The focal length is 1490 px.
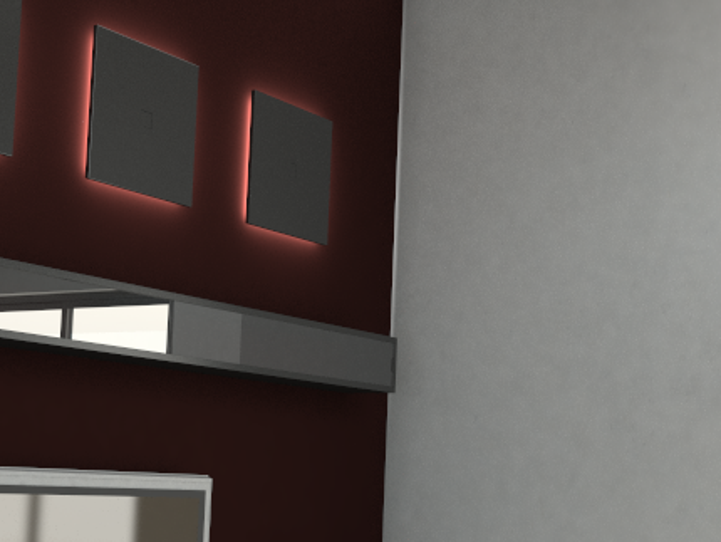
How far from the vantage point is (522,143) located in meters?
8.31

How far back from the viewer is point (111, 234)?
675cm

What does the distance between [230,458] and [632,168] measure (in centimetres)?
262

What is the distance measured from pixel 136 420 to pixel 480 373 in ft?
7.25

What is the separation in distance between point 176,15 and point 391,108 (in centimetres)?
187

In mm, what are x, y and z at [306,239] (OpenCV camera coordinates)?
(-280, -163, 7876)

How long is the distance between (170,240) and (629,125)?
8.45 feet

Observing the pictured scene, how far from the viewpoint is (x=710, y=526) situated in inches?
290

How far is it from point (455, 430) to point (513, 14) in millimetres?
2371

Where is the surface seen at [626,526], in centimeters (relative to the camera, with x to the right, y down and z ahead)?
(139, 133, 763)

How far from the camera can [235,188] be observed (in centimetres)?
750

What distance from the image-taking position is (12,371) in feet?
20.4

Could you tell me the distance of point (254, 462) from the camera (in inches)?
295

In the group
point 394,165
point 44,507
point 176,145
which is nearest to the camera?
point 44,507

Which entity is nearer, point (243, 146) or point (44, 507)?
point (44, 507)

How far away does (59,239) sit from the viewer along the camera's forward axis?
6.48m

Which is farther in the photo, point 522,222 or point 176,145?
point 522,222

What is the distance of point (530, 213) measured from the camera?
822cm

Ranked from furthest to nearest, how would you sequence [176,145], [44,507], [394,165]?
[394,165] > [176,145] > [44,507]

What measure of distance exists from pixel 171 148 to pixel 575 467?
2699mm

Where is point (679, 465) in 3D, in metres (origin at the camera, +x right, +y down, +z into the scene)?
(1.64, 1.00, 7.51)

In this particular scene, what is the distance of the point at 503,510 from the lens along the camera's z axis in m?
8.04

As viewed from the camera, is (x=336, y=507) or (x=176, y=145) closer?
(x=176, y=145)
